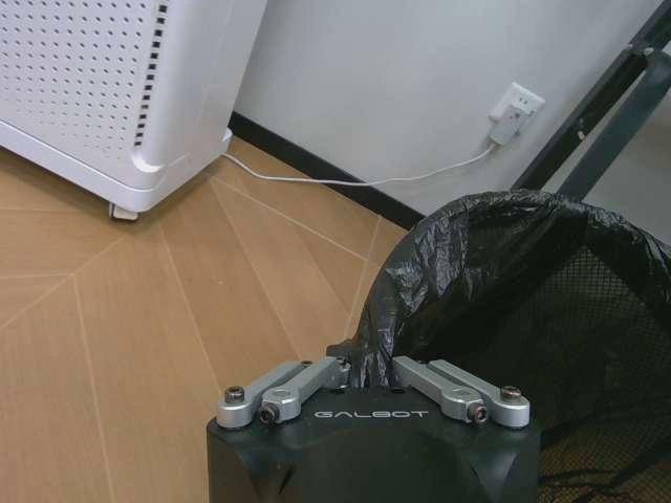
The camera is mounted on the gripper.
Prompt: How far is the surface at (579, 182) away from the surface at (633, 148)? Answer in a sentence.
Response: The Euclidean distance from the surface at (579, 182) to the surface at (633, 148) measures 0.340 m.

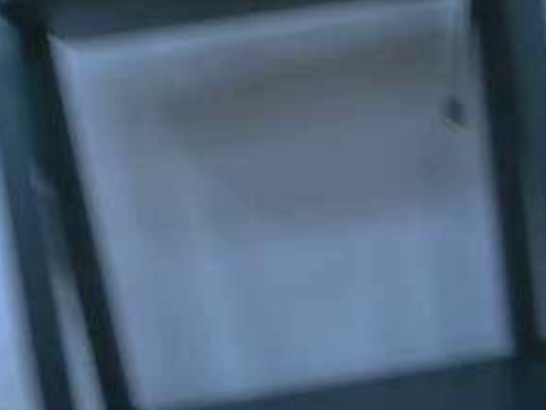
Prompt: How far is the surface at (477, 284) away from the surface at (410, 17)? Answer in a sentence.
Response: The Euclidean distance from the surface at (477, 284) to the surface at (410, 17) measures 0.359 m.

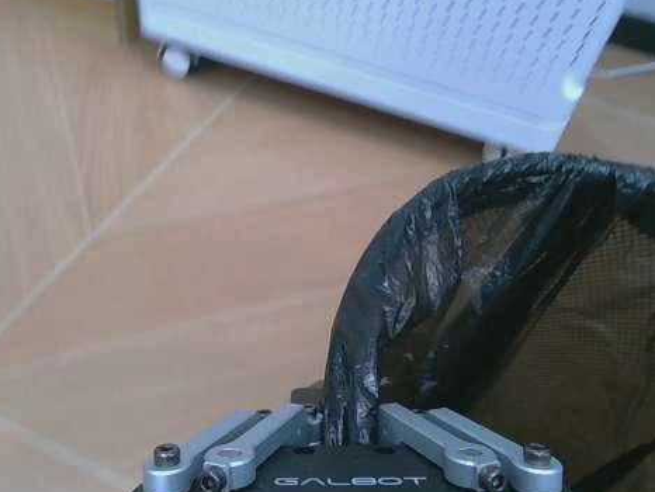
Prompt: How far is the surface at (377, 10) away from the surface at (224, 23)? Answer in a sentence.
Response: The Euclidean distance from the surface at (377, 10) to the surface at (224, 23) measures 0.197 m.

